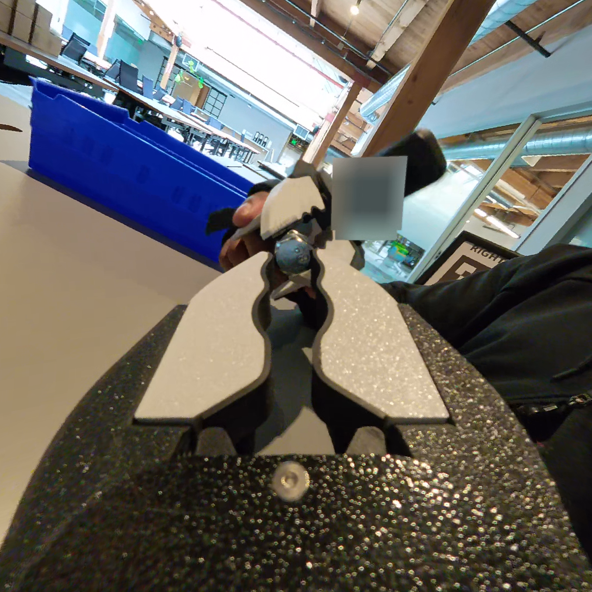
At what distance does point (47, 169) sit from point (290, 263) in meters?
0.414

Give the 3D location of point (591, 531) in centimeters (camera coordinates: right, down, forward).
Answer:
(19.7, 15.6, 21.0)

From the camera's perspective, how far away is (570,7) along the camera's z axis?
259.0cm

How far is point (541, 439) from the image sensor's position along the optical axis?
26.6 centimetres

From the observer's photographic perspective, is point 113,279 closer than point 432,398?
No

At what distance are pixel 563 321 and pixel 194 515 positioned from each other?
0.394 meters

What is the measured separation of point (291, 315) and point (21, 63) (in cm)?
268.0

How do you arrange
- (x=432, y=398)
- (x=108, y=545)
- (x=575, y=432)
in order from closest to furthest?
(x=108, y=545), (x=432, y=398), (x=575, y=432)

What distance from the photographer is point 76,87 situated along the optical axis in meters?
2.317

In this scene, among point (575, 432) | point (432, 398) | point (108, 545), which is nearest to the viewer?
point (108, 545)

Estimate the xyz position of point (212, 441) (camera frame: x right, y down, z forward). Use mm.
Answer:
(-17, 28, 60)

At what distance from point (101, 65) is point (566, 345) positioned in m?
6.746

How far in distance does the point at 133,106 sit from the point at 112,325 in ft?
14.245

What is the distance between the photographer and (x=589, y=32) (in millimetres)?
2383

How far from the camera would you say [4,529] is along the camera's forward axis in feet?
0.378

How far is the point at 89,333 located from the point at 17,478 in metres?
0.097

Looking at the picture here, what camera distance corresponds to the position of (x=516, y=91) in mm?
2952

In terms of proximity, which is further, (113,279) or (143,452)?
(113,279)

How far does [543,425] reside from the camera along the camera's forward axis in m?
0.265

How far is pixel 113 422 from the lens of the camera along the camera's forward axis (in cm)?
6.3

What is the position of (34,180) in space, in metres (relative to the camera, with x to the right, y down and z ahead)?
(-0.311, -0.138, 0.341)

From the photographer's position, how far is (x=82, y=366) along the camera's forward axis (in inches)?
7.25

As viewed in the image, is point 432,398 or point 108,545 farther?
point 432,398
